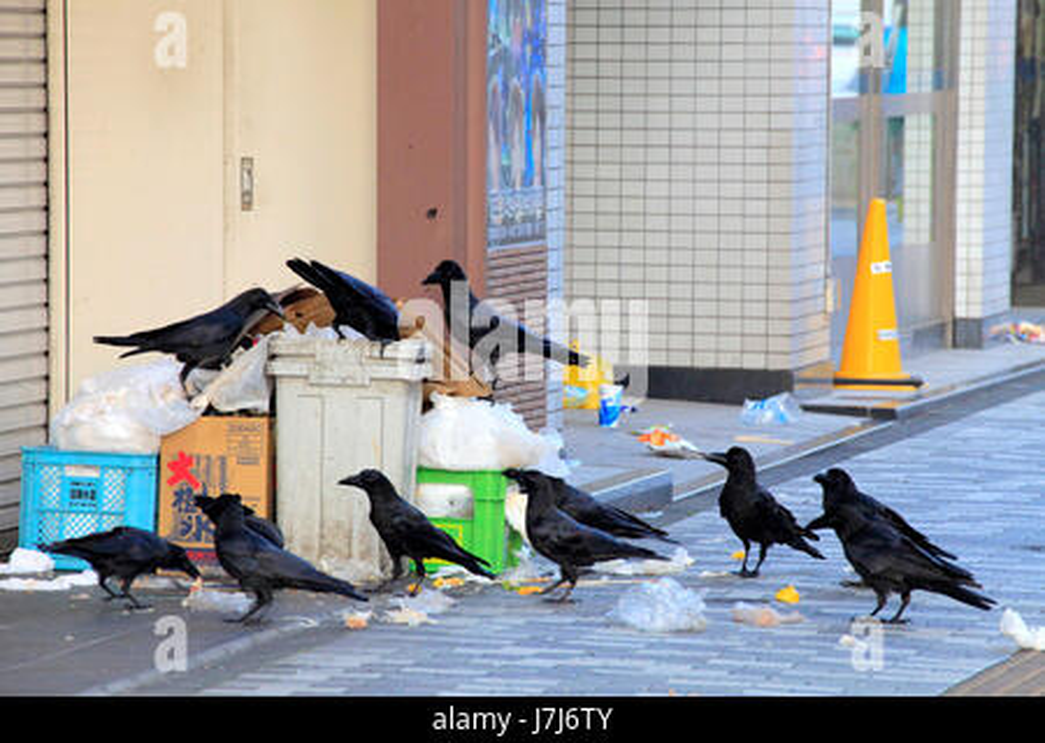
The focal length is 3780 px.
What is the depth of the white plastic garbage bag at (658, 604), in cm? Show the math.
Edge pixels: (611, 611), (706, 610)
Physical size ~ 35.2 cm
Size in the image = sqrt((706 - 611)**2 + (611 - 610)**2) = 95 px
Depth = focal length * physical size / size in the image = 3780 * 35.2 / 95 = 1400.6 cm
